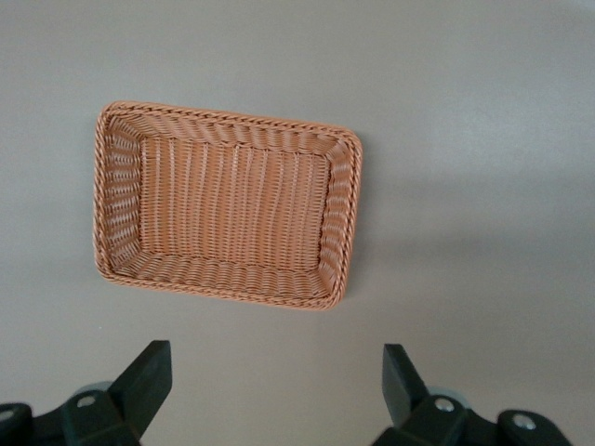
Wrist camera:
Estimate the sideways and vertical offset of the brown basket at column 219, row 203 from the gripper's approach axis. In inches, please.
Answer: left: 4.3 inches, up: 2.5 inches
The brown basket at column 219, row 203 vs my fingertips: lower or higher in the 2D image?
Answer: higher
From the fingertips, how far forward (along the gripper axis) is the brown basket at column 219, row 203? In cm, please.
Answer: 37.5 centimetres
